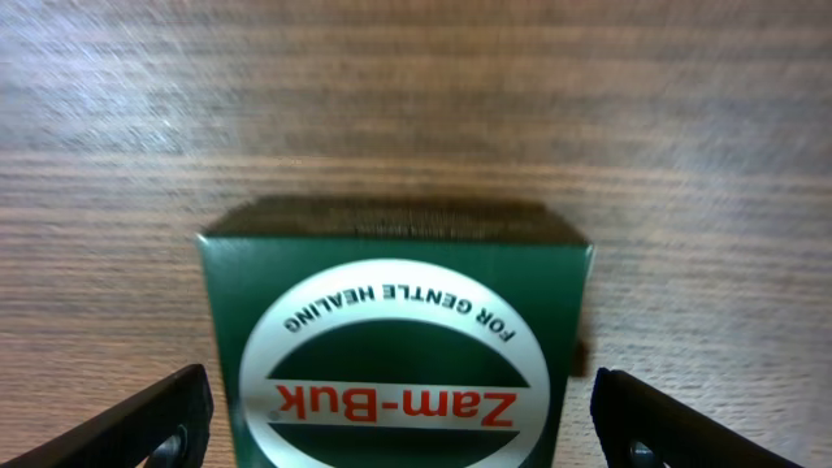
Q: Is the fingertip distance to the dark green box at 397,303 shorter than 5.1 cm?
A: Yes
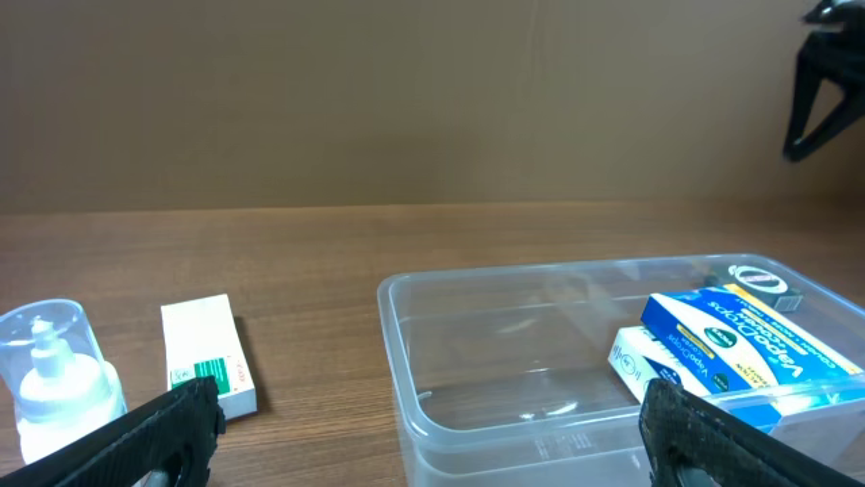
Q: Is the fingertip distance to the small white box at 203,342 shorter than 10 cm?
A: No
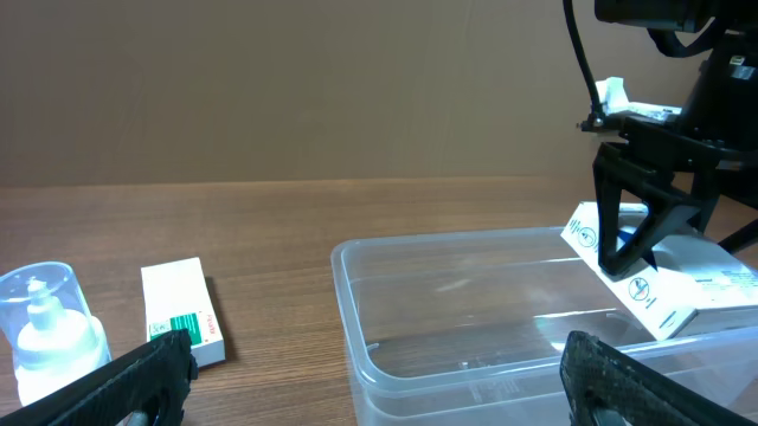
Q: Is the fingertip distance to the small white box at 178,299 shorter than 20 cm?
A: No
